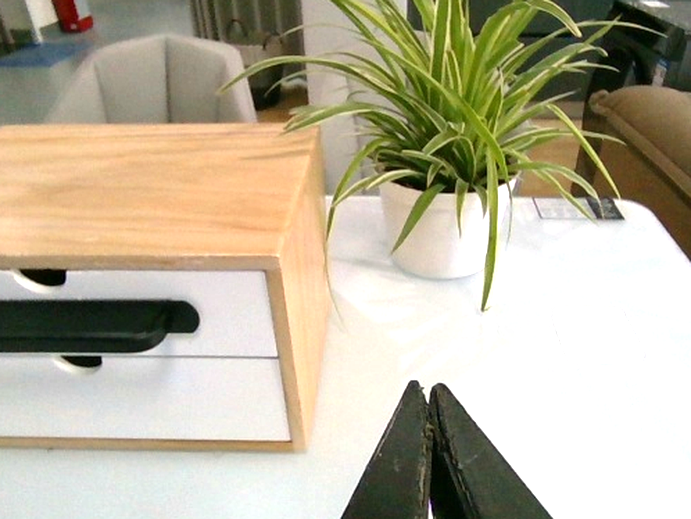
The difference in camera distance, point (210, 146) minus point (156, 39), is -74.1 centimetres.
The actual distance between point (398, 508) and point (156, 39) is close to 139.8 centimetres.
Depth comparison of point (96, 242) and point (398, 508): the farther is point (96, 242).
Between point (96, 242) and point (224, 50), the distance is 95.9 centimetres.
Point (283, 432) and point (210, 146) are 27.9 centimetres apart.
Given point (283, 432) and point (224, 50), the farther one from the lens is point (224, 50).
